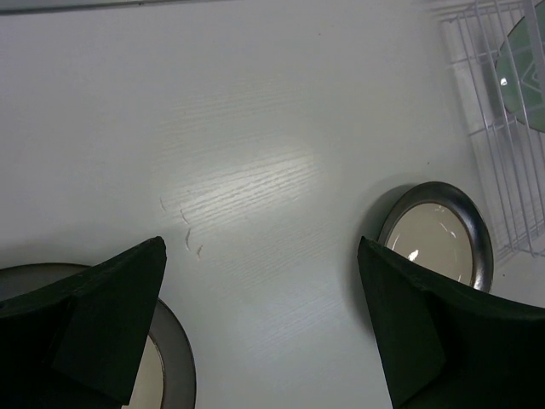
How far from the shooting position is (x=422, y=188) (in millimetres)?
412

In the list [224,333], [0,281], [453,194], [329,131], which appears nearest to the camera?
[0,281]

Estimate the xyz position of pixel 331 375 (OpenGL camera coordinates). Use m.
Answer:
(0.064, -0.195, -0.379)

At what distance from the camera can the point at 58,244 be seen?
265 millimetres

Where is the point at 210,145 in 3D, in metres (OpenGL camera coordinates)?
(-0.063, 0.057, -0.322)

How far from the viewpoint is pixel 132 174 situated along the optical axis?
29.1cm

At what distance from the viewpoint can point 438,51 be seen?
47.0 centimetres

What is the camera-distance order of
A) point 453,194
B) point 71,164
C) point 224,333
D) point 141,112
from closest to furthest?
point 71,164
point 141,112
point 224,333
point 453,194

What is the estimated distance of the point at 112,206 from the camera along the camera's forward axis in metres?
0.284

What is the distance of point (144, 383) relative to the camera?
0.287 meters

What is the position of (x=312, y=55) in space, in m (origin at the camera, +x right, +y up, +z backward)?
(0.041, 0.169, -0.376)

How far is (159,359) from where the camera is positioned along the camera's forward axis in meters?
0.286

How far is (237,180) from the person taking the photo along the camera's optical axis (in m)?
0.334

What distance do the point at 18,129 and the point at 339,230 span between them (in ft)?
1.035

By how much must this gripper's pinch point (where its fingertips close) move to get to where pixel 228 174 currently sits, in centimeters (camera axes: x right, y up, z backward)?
(-4.0, 4.9, -18.0)

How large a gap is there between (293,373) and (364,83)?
1.139 feet

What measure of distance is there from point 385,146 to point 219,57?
0.228m

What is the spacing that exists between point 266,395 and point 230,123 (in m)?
0.281

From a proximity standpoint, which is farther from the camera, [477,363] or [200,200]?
[200,200]

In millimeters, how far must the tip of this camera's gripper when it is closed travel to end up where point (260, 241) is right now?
195

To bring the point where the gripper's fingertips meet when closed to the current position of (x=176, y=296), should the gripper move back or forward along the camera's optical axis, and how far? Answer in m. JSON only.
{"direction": "forward", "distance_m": 0.156}

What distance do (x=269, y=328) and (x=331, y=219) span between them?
0.137 metres

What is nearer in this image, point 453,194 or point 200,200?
point 200,200

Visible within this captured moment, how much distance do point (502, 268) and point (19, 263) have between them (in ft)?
2.047

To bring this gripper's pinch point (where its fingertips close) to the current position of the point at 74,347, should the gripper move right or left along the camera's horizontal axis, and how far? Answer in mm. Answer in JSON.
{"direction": "left", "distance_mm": 44}

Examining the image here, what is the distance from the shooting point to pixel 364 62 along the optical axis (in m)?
0.411

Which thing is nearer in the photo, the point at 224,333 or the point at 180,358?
the point at 180,358
